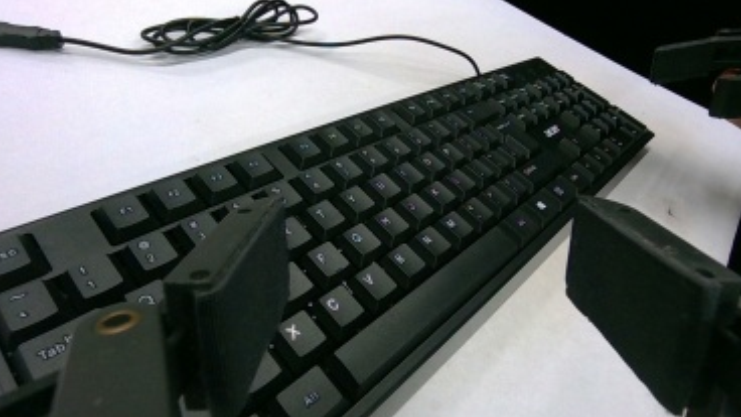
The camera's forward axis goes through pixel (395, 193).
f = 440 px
Prompt: Taking the camera as the origin, where is the space bar? Express it as x, y, z in cm along x right, y up, z forward.
Response: [-0.3, -5.4, 16.3]

Prompt: In the camera's frame, with x right, y up, z forward, what is the (x, y, z) position of the USB plug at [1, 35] in cm?
Response: [-22.0, 8.9, 24.3]

